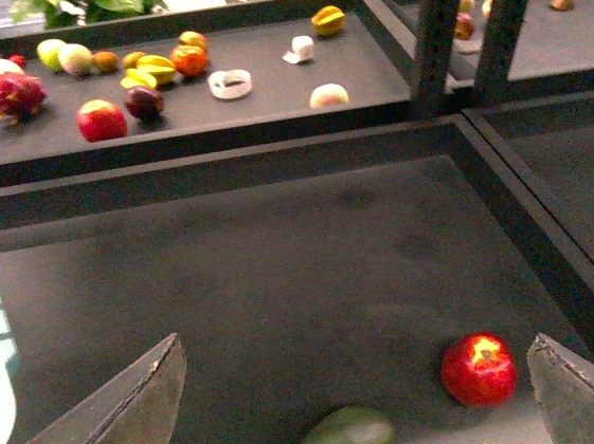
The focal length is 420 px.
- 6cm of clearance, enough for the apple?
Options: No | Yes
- No
